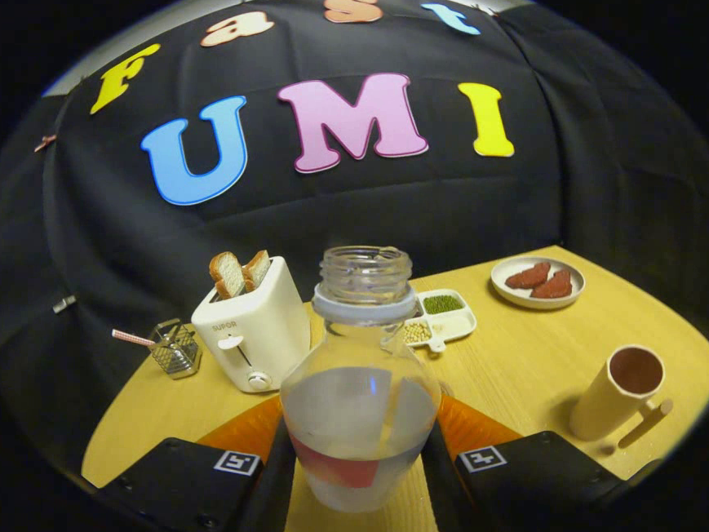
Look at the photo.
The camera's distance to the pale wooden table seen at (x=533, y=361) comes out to 27.6 cm.
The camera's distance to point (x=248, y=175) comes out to 57.0 cm.
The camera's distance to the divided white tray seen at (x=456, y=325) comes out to 39.2 cm.
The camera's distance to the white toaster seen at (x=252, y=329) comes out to 28.9 cm.
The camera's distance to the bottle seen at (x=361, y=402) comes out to 7.9 cm.
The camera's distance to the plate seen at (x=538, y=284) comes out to 43.2 cm.
